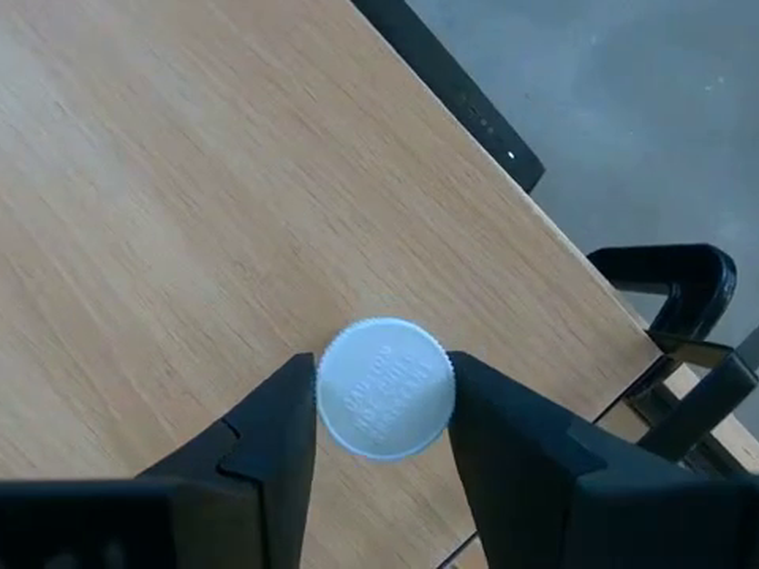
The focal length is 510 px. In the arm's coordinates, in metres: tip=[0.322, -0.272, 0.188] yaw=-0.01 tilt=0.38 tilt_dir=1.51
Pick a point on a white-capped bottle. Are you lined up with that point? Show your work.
White-capped bottle: pixel (385, 388)
Where the gripper would land: (387, 374)
Error right in the picture ≈ -0.002 m
Error up in the picture ≈ 0.000 m
Picture right, in the arm's axes = (cos(yaw), sin(yaw)) = (cos(-0.01), sin(-0.01)) = (1.000, -0.010)
Picture up, in the arm's axes = (-sin(yaw), cos(yaw)) = (0.010, 1.000)
Move = error right * picture right + error up * picture up = -0.002 * (1.000, -0.010) + 0.000 * (0.010, 1.000) = (-0.002, 0.000) m
Target = tip + move = (0.322, -0.272) + (-0.002, 0.000) = (0.320, -0.272) m
Distance to move = sqrt((-0.002)^2 + 0.000^2) = 0.002 m
Lined up (within 0.02 m)? 0.002 < 0.02, so yes
